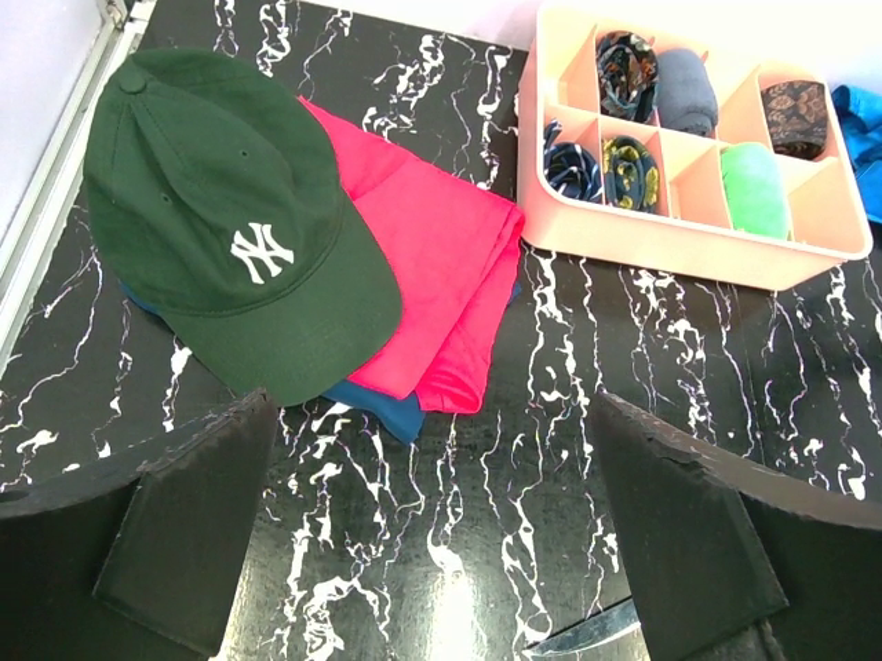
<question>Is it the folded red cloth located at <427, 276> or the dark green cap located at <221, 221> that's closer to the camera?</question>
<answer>The dark green cap, I think.</answer>
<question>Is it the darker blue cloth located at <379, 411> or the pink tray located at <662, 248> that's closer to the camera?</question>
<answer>The darker blue cloth, I think.</answer>
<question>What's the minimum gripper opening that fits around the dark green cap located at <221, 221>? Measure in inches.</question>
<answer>I'd estimate 9.1 inches.</answer>
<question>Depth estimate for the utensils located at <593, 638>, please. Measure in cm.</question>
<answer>Close to 37.0 centimeters.</answer>
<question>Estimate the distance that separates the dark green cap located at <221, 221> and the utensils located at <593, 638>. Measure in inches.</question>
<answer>It comes to 14.7 inches.</answer>
